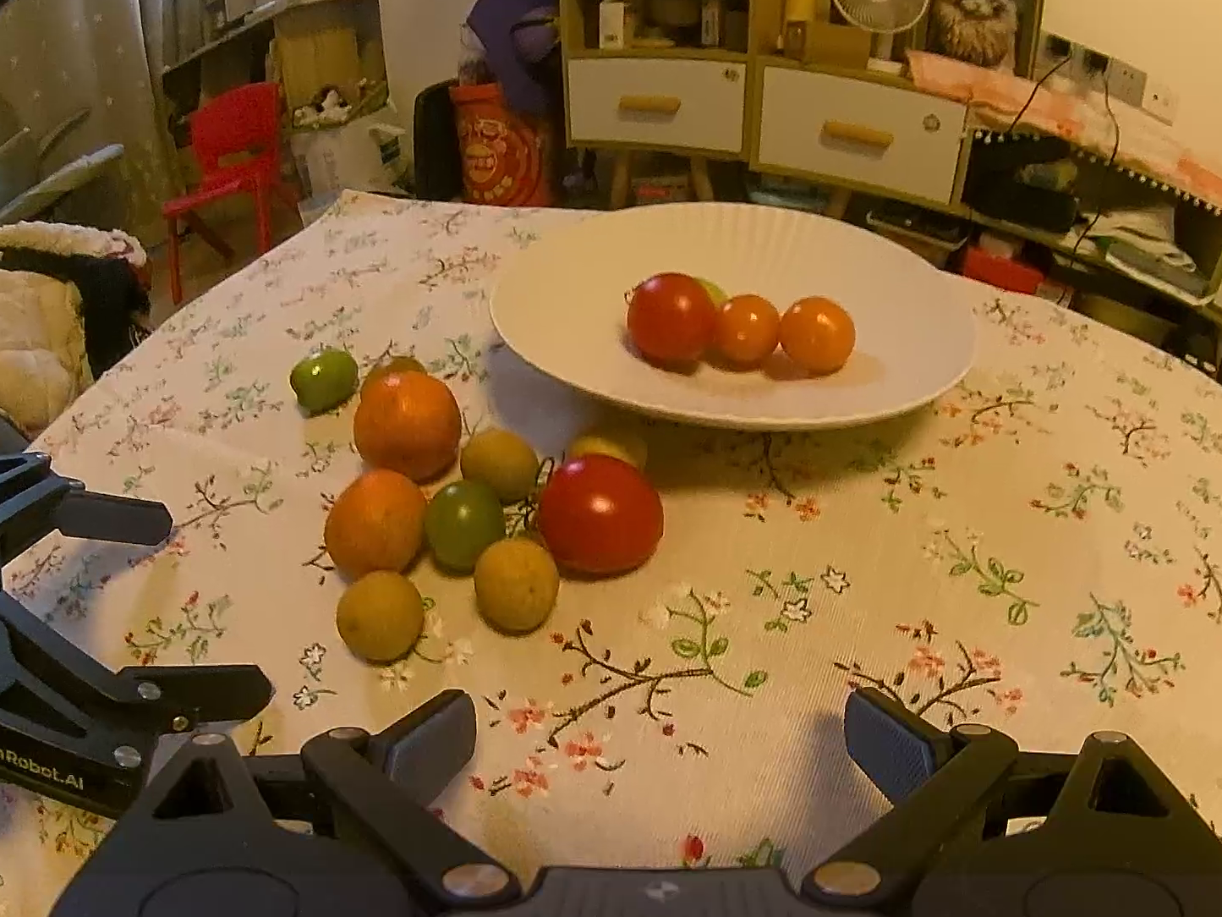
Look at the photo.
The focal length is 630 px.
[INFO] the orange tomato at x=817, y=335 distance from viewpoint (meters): 0.237
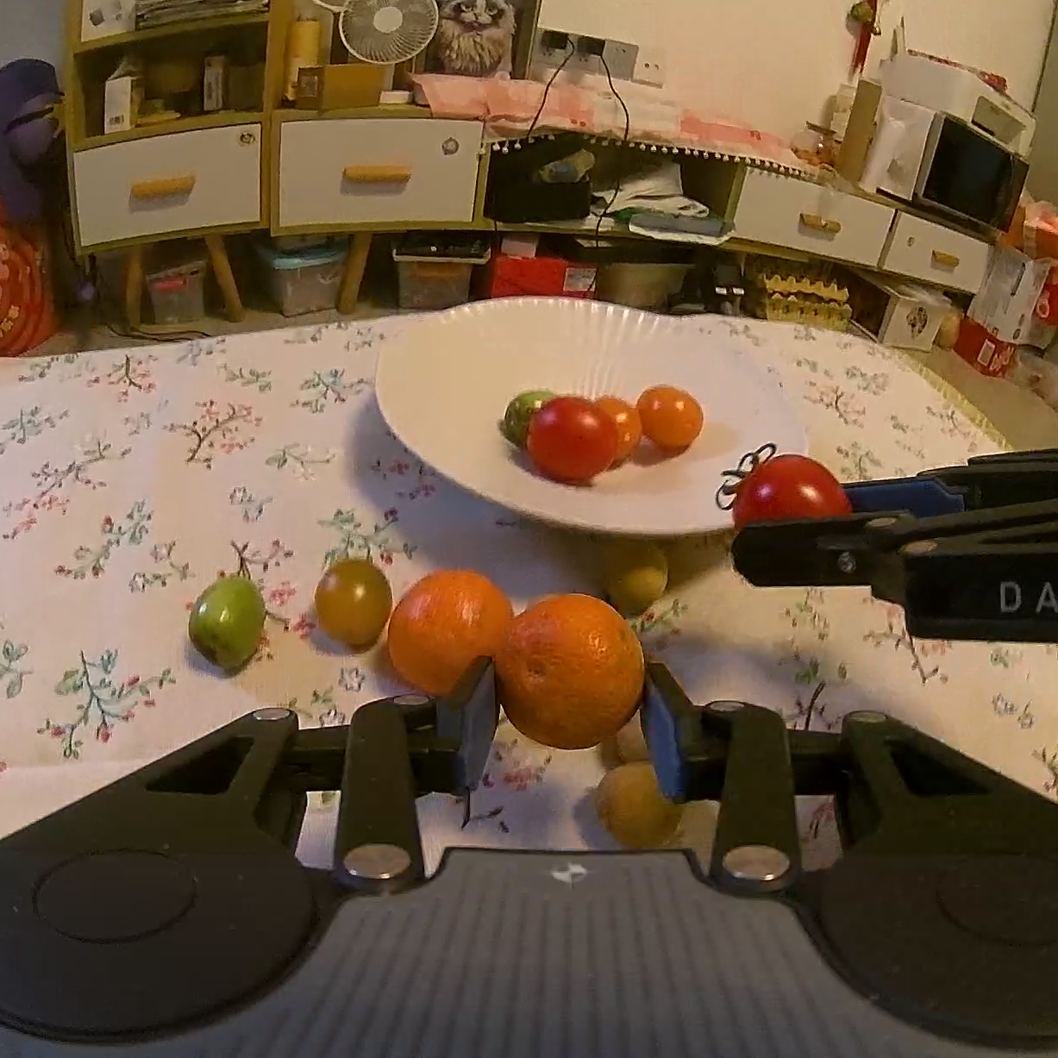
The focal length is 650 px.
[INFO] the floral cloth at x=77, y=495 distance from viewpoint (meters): 0.244
